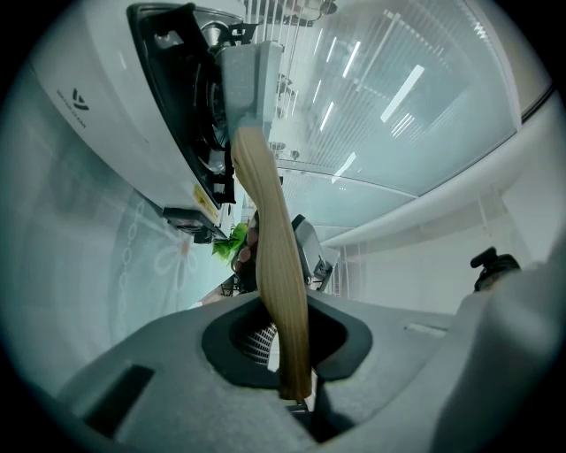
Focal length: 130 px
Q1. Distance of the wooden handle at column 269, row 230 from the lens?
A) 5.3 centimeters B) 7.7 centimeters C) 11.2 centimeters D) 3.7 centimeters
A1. B

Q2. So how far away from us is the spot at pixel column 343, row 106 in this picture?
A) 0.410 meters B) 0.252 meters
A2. A

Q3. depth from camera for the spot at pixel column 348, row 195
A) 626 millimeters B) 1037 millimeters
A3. B

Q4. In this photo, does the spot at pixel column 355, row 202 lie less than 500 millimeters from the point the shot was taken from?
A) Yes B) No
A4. B

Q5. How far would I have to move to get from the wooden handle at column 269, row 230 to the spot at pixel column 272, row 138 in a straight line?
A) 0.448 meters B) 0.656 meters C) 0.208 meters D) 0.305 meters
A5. B

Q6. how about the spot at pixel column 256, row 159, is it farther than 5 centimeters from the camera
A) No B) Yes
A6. B

